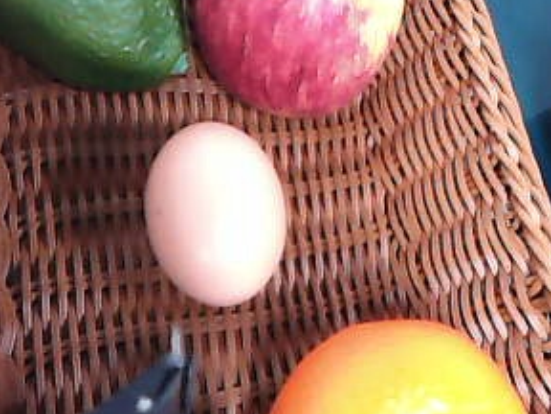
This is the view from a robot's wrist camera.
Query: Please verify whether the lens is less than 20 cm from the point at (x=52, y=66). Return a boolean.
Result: false
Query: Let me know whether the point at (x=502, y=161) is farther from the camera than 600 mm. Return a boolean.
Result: false
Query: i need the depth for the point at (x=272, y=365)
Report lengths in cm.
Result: 29.5 cm
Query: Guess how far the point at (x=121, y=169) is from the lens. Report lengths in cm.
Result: 31.0 cm
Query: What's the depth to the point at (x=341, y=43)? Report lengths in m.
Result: 0.278 m
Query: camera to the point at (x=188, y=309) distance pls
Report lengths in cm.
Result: 29.6 cm
